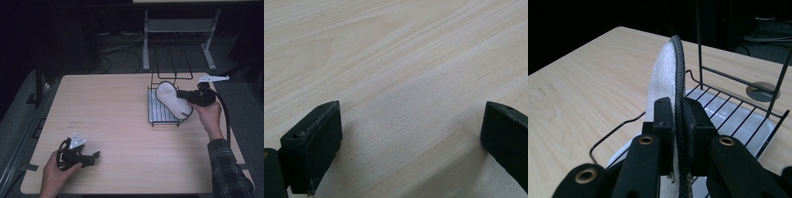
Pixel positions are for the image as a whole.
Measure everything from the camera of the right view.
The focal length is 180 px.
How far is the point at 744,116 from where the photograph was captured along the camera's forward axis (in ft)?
0.790

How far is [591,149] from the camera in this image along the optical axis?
0.918ft

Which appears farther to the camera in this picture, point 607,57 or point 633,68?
point 607,57

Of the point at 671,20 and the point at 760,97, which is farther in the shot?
the point at 671,20

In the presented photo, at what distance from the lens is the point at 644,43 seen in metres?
0.501

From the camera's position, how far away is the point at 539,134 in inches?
13.04

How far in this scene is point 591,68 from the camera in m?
0.462

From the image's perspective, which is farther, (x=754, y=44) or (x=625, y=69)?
(x=754, y=44)

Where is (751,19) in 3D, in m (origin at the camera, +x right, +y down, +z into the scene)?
(0.755, -0.661, 1.485)

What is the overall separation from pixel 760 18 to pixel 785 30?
0.792ft

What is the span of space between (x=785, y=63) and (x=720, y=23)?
45.50 inches

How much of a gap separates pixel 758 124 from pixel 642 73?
0.252 metres

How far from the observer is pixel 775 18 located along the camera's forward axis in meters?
1.530

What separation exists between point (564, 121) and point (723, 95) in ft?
0.968

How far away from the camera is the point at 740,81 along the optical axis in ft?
0.757

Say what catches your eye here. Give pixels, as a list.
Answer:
- round grey disc [761, 91]

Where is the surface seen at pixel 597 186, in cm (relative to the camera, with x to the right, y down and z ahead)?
(-1.8, 2.5, 5.1)

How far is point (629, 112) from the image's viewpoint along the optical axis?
321 millimetres
